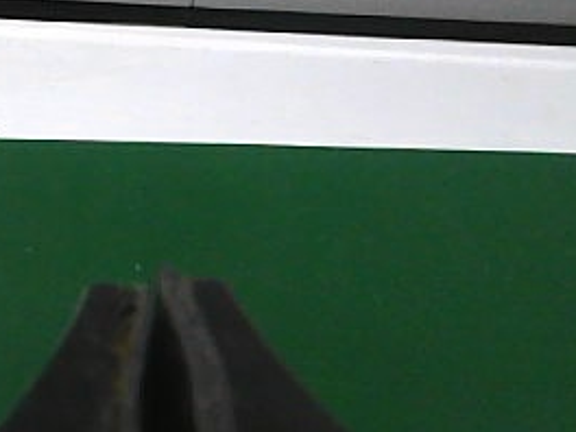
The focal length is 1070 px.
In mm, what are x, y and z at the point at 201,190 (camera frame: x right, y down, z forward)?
(-32, -9, 406)

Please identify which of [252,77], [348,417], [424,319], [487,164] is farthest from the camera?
[252,77]

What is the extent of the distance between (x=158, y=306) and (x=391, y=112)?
1.526ft

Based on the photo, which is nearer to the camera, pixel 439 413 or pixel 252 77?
pixel 439 413

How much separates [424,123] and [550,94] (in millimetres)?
82

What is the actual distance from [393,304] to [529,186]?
9.2 centimetres

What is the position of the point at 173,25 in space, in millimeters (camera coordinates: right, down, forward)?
(-64, -108, 599)

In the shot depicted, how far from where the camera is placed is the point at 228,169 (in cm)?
41.7

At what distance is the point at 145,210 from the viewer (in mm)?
393

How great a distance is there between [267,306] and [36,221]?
0.289 ft

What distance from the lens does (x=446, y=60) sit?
61.7cm

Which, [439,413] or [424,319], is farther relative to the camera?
[424,319]

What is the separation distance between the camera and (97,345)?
0.340ft

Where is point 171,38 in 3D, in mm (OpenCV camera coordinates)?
(-64, -99, 590)

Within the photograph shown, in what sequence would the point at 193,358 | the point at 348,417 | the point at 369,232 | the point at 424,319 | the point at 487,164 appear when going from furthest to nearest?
the point at 487,164, the point at 369,232, the point at 424,319, the point at 348,417, the point at 193,358

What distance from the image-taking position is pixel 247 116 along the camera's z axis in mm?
551

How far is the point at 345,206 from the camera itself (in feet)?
1.357

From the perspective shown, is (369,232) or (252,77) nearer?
(369,232)

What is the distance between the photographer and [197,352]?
10.2 centimetres

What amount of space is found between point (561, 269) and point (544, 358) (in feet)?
0.148

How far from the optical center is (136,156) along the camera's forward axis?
1.355ft

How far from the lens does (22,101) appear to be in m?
0.530

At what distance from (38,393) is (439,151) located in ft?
1.200
